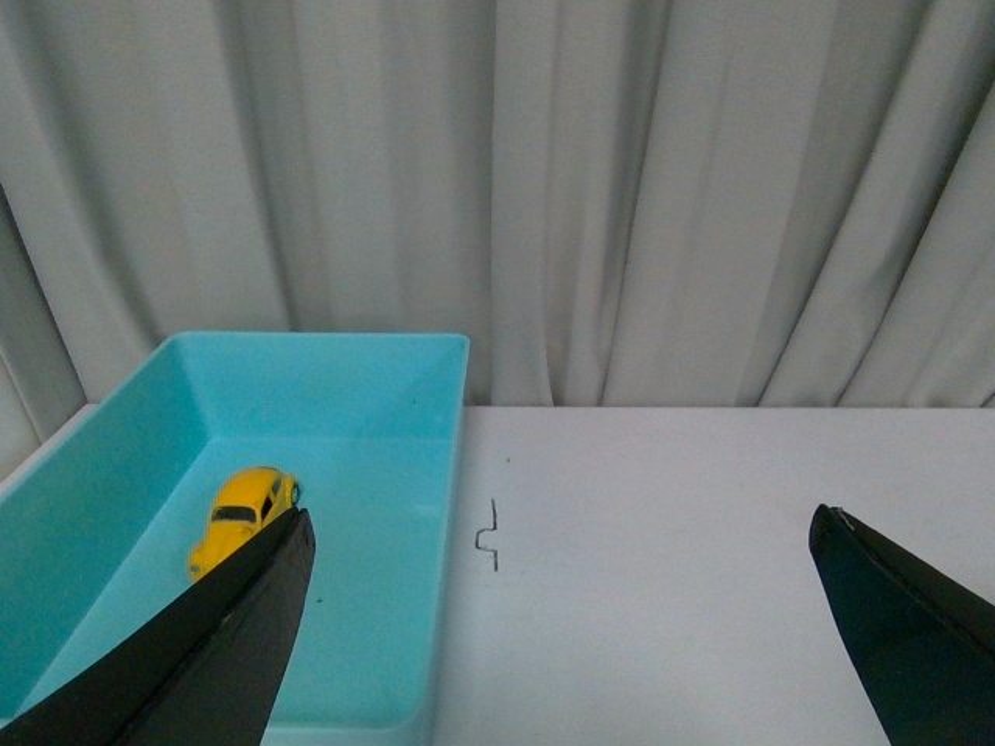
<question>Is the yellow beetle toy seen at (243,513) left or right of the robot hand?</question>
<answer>Left.</answer>
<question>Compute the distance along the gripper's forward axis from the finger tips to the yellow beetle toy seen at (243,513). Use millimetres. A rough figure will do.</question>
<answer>237 mm.</answer>
